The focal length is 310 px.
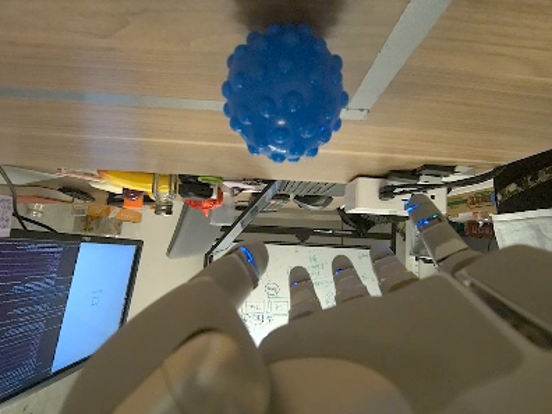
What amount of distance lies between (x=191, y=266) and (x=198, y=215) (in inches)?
32.93

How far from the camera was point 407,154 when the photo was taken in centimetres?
34.4

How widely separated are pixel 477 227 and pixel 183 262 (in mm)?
1951

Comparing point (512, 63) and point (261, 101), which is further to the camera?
point (512, 63)

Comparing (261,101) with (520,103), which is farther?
(520,103)

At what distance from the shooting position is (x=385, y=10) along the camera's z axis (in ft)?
0.48

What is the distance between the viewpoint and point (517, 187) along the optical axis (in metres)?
1.08

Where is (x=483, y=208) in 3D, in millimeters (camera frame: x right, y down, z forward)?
(984, 8, 1431)

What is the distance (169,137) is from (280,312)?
176.0cm

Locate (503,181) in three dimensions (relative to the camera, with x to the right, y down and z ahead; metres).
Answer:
(0.857, -0.085, 1.132)

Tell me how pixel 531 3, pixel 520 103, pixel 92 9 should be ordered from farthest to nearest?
pixel 520 103, pixel 92 9, pixel 531 3

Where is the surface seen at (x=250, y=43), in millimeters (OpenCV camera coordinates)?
(-12, -69, 148)

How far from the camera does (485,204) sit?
141.7cm

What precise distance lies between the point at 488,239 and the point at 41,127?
2.12 metres

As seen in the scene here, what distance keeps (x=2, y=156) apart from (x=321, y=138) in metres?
0.52

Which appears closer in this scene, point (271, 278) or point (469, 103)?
point (469, 103)

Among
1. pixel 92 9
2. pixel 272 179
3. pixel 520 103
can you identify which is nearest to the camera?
pixel 92 9

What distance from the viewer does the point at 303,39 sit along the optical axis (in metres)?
0.14

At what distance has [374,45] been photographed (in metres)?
0.17

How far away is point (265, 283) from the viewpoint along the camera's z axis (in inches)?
77.40

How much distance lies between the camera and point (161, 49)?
185 mm

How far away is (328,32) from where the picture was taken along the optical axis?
162mm

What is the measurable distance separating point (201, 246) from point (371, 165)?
4.460 feet
